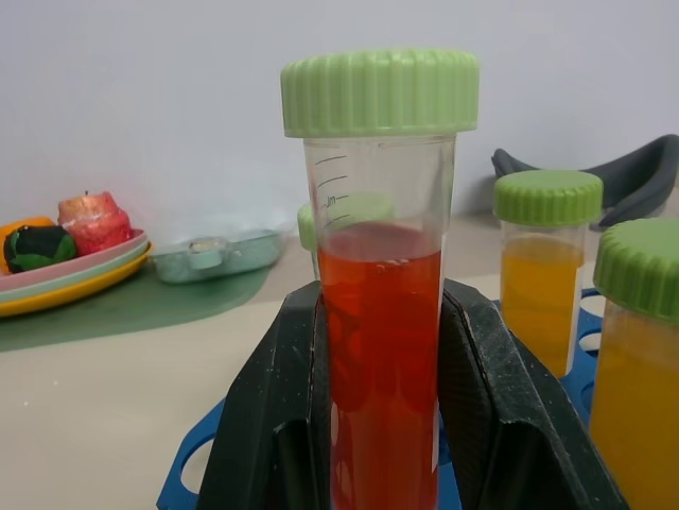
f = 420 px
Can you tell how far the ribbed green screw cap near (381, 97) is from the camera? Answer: Approx. 6.2 cm
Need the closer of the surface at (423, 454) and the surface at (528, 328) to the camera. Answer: The surface at (423, 454)
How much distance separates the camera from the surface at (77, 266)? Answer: Approx. 38.7 cm
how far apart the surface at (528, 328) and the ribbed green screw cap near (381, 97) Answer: Approx. 12.9 cm
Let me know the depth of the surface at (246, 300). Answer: Approx. 37.9 cm
